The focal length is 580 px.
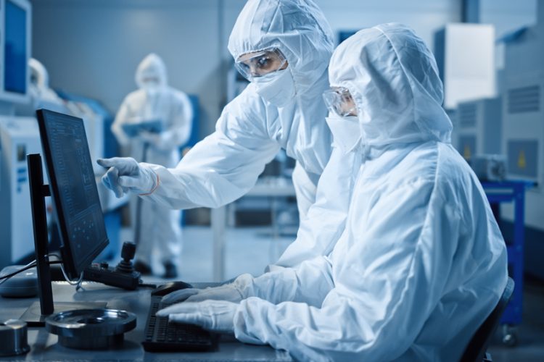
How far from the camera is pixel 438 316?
100 centimetres

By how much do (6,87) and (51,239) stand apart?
902 millimetres

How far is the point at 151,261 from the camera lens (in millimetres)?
4207

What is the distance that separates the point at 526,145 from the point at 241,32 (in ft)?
8.77

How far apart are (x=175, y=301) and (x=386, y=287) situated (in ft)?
1.46

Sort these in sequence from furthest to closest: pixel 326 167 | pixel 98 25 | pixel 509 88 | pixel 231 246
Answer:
1. pixel 98 25
2. pixel 231 246
3. pixel 509 88
4. pixel 326 167

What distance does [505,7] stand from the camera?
20.5 feet

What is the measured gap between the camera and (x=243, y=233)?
19.4 ft

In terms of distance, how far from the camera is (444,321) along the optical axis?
3.28 feet

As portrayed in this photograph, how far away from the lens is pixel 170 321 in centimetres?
102

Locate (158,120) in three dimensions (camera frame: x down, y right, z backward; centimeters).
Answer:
(-43, -81, -412)

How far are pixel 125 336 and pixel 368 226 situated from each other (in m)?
0.46

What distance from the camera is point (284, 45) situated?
1.55 meters

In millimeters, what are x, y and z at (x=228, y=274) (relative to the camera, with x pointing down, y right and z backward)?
(660, -303, -4043)

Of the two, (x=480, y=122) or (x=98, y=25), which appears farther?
(x=98, y=25)

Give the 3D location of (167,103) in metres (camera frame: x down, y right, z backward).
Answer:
(-0.60, -0.81, -4.42)

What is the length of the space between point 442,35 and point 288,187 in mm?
2922

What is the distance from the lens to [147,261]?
4219 millimetres

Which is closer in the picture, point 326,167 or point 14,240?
point 326,167

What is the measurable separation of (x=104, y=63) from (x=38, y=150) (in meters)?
3.59

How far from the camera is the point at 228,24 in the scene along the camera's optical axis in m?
6.25

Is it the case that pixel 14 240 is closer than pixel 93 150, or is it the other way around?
pixel 14 240

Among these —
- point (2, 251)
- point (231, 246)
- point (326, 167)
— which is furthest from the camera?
point (231, 246)
